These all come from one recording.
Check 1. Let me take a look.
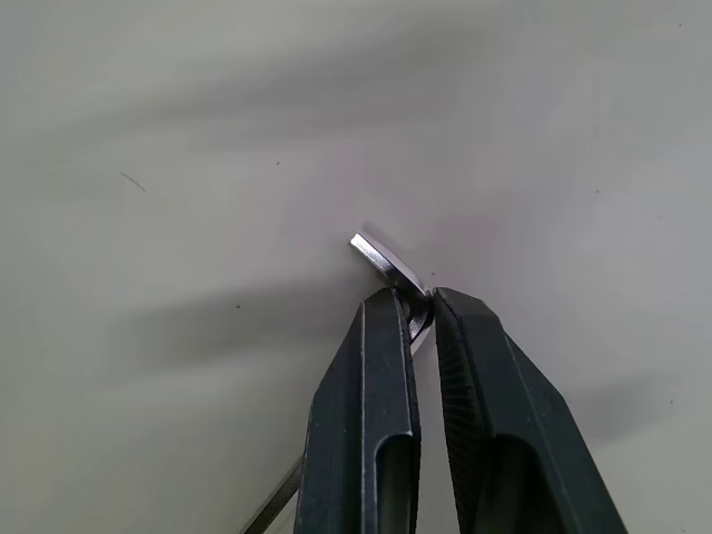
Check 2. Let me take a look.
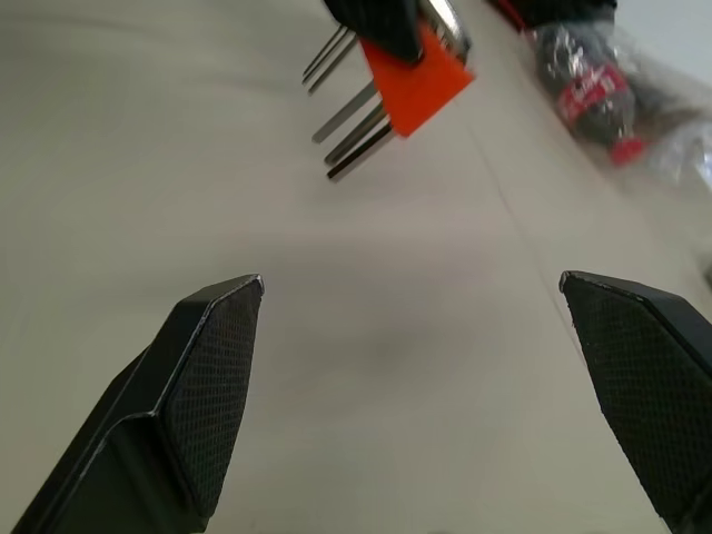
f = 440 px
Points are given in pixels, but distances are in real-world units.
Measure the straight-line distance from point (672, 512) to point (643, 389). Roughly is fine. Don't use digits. Two centimetres.
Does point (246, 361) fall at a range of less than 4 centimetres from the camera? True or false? False.
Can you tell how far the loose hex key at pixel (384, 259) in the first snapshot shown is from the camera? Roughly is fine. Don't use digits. Eleven centimetres.
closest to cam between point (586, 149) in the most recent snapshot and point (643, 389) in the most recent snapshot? Point (643, 389) in the most recent snapshot.
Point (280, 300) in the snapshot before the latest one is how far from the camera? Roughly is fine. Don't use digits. Ten centimetres.
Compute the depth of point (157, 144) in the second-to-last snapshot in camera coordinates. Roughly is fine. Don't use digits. Ten centimetres.
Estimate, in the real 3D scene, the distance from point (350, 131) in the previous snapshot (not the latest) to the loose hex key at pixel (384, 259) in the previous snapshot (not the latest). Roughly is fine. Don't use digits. Three centimetres.
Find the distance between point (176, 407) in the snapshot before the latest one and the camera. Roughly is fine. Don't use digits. Ten centimetres.
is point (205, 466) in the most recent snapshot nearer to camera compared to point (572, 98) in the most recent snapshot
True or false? True.
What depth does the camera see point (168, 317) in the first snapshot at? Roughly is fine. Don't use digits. Ten centimetres.
